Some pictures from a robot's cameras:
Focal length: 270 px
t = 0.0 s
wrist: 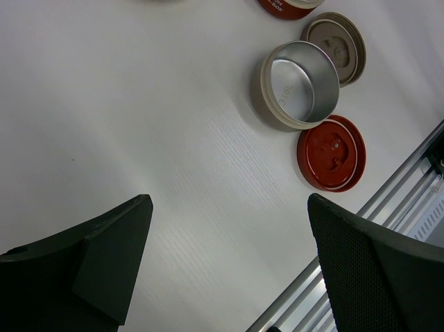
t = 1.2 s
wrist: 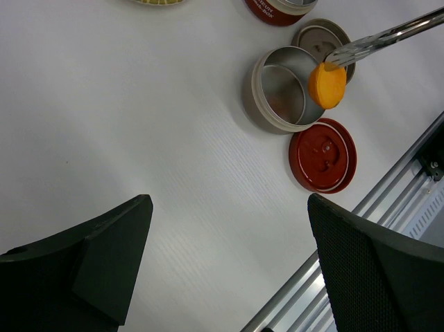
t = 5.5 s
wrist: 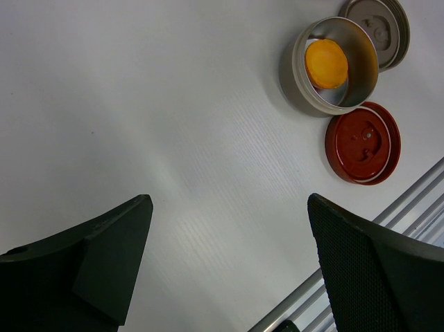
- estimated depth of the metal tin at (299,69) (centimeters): 30.9
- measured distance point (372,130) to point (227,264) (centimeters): 27.8
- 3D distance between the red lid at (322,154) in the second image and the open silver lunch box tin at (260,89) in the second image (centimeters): 15.6
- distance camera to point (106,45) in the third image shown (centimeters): 28.9
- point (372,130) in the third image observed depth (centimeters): 38.7
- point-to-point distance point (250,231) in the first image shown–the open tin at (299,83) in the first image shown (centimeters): 22.7
